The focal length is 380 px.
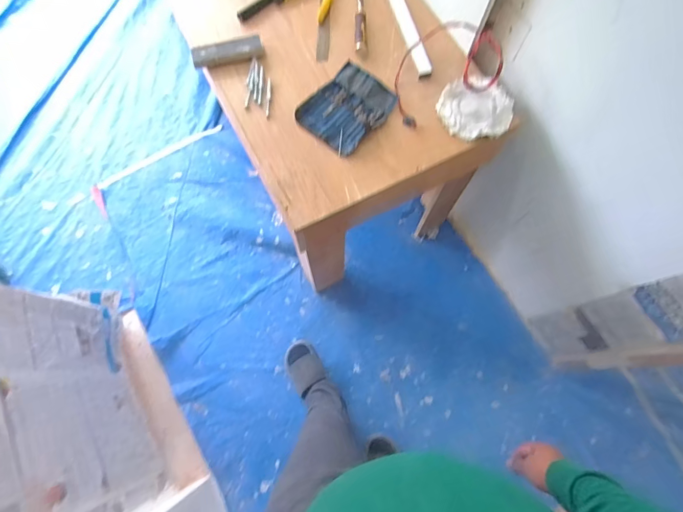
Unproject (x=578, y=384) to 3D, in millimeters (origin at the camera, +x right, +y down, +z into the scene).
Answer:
(811, 440, 1298)

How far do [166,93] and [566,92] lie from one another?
1.559 meters

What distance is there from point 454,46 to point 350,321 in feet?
2.993

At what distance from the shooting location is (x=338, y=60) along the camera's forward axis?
96.3cm

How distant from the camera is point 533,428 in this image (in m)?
1.261

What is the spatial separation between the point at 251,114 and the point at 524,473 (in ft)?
2.961

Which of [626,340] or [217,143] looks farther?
[217,143]

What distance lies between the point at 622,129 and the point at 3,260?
76.89 inches

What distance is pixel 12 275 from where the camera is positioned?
1.407 metres

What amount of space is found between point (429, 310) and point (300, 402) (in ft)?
1.826

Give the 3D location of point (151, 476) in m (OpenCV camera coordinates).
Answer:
(-0.541, 0.628, 1.078)

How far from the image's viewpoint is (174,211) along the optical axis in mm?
1493

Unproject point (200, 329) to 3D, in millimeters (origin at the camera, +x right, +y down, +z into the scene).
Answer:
(-504, 263, 1352)

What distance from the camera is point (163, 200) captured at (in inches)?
59.33

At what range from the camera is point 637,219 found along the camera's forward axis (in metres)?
0.811

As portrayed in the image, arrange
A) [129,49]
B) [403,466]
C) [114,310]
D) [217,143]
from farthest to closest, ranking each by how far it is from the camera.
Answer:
1. [129,49]
2. [217,143]
3. [114,310]
4. [403,466]

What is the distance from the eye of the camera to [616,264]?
90.7 cm

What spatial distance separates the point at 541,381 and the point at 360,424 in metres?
0.642

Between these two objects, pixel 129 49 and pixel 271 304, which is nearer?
pixel 271 304

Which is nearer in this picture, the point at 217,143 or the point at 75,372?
the point at 75,372

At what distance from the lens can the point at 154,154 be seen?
157.9 cm

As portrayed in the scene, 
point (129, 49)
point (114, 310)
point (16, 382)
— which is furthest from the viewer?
point (129, 49)

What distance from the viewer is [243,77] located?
932mm
